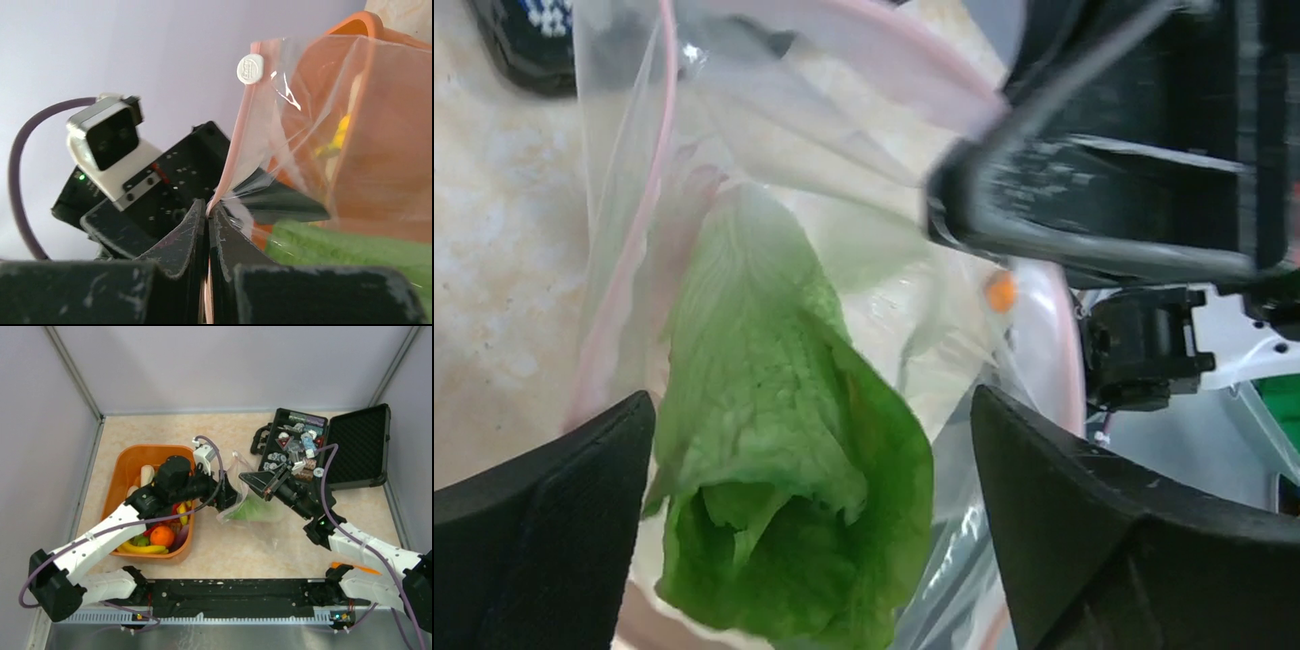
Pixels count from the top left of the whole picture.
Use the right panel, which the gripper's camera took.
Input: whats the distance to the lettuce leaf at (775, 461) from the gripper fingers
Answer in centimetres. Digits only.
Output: 2
